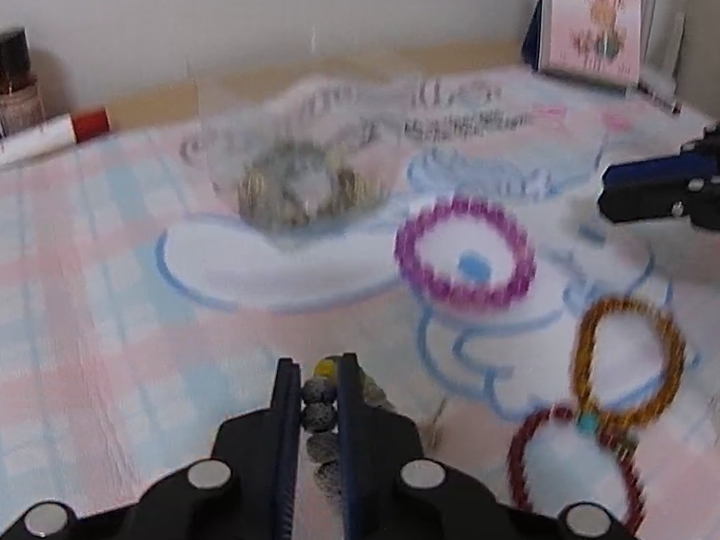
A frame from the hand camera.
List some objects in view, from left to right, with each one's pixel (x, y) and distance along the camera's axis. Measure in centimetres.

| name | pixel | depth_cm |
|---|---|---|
| clear plastic bag | [305, 148] | 33.1 |
| purple bead bracelet | [425, 280] | 23.6 |
| brown bead bracelet | [674, 344] | 19.5 |

